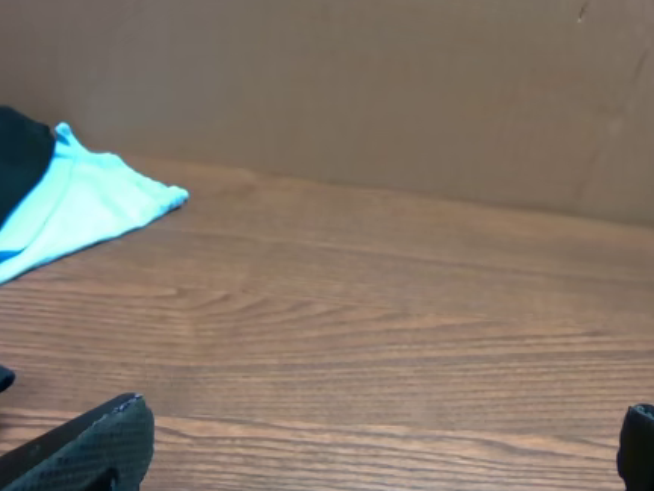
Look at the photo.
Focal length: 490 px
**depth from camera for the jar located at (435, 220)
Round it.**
I can't answer that: there isn't a jar in the photo.

**Between the brown cardboard wall located at (403, 79) and point (556, 237), how far is it? Round it.**
10 inches

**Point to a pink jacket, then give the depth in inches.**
I can't see the pink jacket here.

